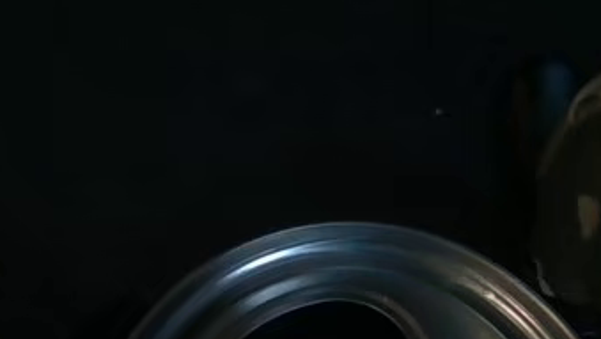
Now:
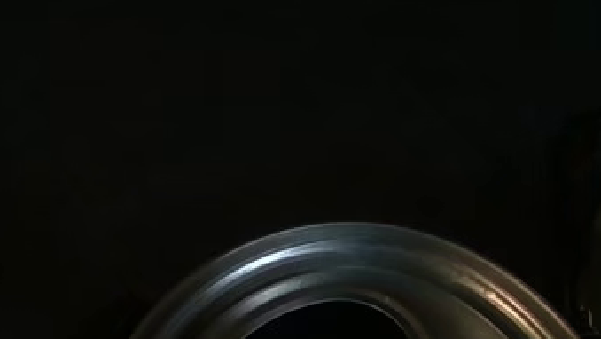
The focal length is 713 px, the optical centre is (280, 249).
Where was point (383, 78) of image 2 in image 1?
out of view
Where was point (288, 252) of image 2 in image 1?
moved
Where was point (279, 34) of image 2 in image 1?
out of view
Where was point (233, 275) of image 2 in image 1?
moved
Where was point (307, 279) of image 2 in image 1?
moved
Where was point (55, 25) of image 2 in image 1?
out of view
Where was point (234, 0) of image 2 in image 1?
out of view
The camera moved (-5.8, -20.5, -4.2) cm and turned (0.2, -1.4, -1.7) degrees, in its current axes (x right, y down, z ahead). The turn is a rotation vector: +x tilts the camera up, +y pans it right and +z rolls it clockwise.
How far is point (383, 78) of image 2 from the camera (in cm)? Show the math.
In image 1: out of view, so can't triangulate
Estimated depth ≈ 56.3 cm
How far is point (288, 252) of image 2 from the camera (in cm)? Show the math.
In image 1: it moved, so can't triangulate
Estimated depth ≈ 7.9 cm
